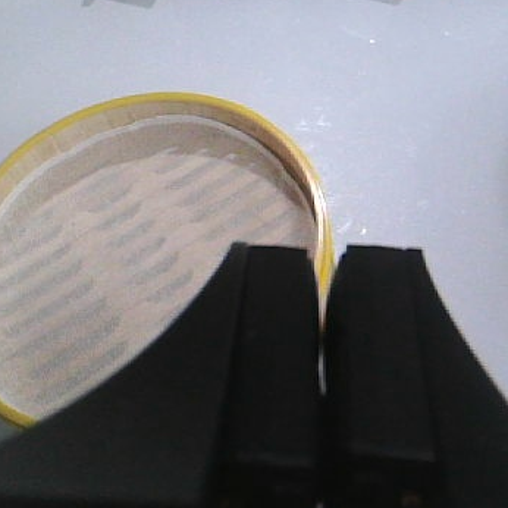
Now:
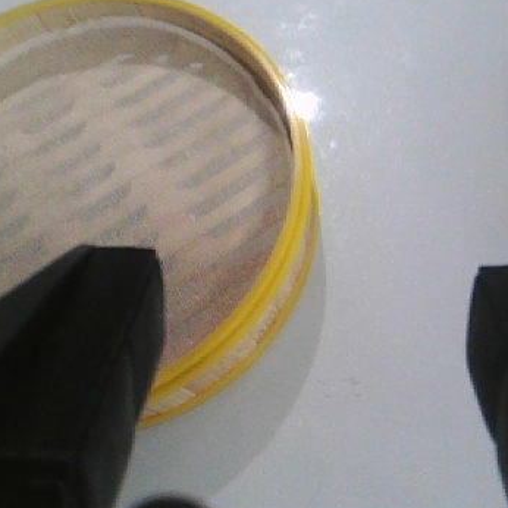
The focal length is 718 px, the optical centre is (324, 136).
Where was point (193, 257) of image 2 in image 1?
hidden
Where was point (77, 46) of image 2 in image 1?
[134, 140]
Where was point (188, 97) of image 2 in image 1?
[227, 181]
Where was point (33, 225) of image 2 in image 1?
[96, 288]
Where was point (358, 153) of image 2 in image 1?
[371, 228]
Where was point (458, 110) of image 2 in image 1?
[455, 191]
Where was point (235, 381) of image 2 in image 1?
hidden
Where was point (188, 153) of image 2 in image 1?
[227, 227]
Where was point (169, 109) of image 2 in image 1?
[211, 191]
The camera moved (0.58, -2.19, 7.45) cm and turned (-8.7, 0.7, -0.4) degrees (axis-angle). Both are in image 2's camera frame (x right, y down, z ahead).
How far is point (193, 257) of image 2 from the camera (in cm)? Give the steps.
Same point in image 1: hidden, so can't triangulate
Depth by eye ≈ 36.5 cm
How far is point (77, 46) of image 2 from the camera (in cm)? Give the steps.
Same point in image 1: (134, 140)
Lens distortion: small
Corrected for the turn = (134, 140) rotated by (8.7, -0.7, 0.4) degrees = (123, 29)
Parallax in x = 123 − 77 = 46 px
Pixels from centre = 123 − 324 = -201 px
Depth = (focal length × move right − pixels from centre × move ahead) ÷ parallax = (718 × 0.58 − (-201) × 7.45) ÷ 46 = (416.44 − (-1497.45)) ÷ 46 = 1913.89 ÷ 46 = 41.6 cm
